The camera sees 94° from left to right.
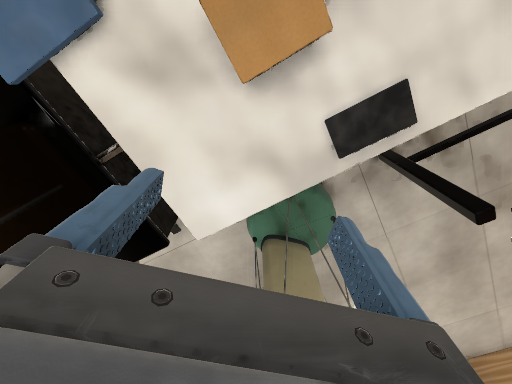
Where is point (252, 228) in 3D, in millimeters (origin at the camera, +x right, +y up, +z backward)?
(-20, -208, -1366)

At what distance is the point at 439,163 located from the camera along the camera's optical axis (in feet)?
4.665

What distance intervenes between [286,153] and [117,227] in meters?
0.490

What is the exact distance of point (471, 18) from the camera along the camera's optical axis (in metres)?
0.445

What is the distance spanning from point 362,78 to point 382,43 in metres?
0.067

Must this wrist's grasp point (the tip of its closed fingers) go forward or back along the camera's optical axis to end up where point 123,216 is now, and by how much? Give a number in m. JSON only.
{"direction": "back", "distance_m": 0.053}

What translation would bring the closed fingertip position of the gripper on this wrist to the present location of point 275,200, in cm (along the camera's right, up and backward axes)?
(5.3, -1.2, -45.9)

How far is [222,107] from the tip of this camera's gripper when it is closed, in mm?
414

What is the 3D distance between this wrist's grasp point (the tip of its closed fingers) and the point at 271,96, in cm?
41.1

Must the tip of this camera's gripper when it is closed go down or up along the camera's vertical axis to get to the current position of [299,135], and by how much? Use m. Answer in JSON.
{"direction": "up", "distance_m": 0.137}

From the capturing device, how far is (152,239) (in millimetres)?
728

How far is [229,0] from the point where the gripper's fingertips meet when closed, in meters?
0.347

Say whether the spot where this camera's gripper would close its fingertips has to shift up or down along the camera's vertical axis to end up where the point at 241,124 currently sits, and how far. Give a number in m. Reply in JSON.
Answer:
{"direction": "up", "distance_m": 0.159}

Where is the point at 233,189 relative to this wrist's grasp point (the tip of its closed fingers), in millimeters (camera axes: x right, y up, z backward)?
(-53, 16, -446)

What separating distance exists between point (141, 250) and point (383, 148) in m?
0.736

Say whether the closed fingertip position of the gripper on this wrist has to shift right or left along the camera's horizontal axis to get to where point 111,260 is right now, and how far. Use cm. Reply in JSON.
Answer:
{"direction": "left", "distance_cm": 3.3}

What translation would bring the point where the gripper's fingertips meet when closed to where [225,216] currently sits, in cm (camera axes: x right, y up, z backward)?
(-7.7, -5.5, -48.0)

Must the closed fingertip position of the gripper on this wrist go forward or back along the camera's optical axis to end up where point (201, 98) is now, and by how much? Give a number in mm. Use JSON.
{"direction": "forward", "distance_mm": 353}

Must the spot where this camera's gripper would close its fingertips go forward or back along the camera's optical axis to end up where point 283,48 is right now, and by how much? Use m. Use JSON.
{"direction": "forward", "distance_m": 0.219}

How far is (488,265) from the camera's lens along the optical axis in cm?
176.9
